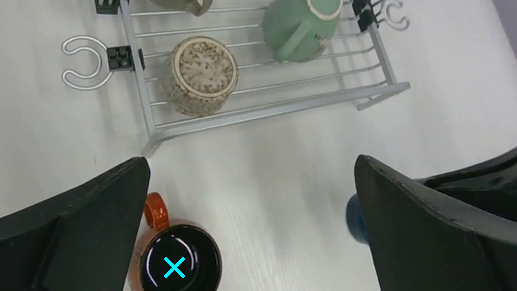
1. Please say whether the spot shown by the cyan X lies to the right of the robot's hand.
No
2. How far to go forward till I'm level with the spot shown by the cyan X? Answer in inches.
Along where the gripper points, the separation between its tips and the spot shown by the cyan X is 1.2 inches.
